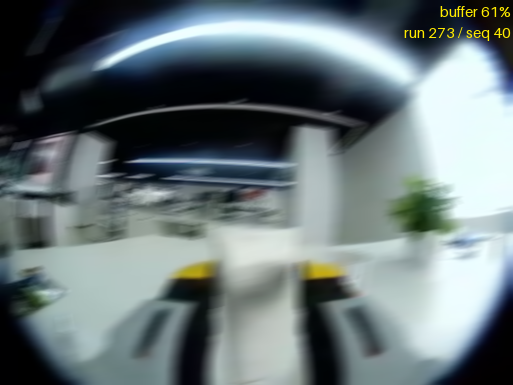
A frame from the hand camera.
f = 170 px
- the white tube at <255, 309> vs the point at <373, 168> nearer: the white tube at <255, 309>
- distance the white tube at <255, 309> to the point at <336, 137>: 3.83 meters
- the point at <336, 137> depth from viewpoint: 3.26 meters
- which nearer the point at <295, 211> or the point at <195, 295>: the point at <195, 295>
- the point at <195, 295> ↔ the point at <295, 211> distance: 2.82 meters
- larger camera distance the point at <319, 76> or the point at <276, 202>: the point at <276, 202>
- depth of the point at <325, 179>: 2.77 meters
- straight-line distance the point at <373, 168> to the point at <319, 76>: 1.80 meters
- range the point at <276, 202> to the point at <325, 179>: 2.50 meters
